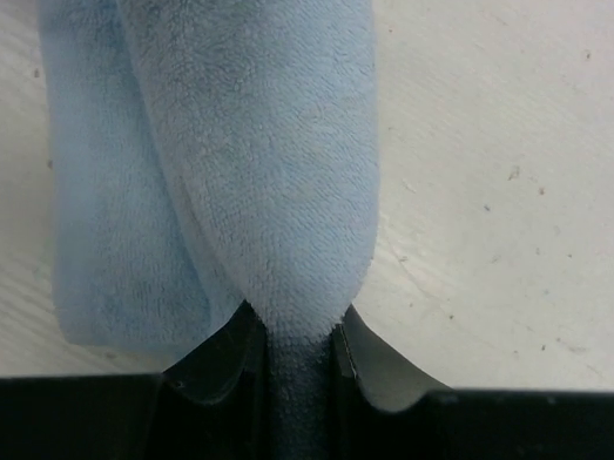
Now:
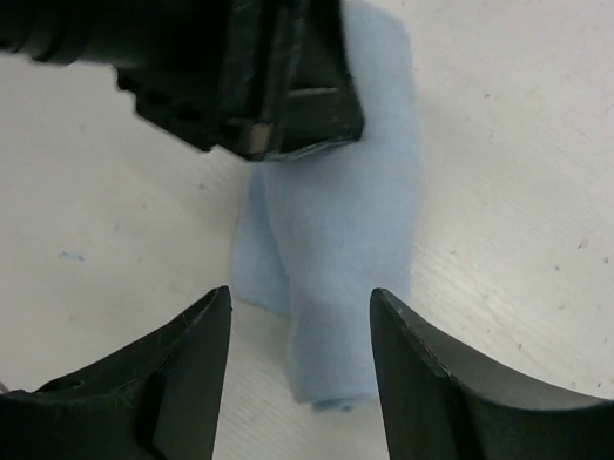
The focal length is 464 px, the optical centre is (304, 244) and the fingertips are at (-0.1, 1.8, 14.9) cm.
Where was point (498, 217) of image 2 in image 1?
[410, 148]
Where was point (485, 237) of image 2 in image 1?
[395, 177]
